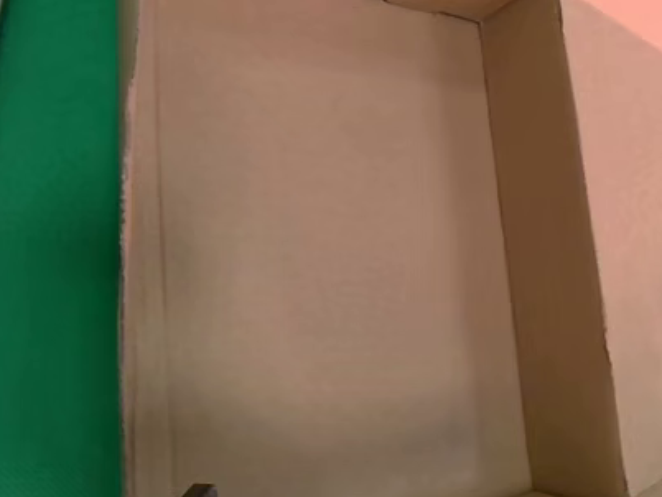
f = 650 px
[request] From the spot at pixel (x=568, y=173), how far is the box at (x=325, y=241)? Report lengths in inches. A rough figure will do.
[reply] About 4 in, straight-line.
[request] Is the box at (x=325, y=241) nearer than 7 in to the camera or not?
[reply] No.
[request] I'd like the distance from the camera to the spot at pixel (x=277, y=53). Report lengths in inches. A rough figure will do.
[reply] Close to 10 in.
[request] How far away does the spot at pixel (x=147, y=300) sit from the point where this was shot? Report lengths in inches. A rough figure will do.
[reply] 9 in.
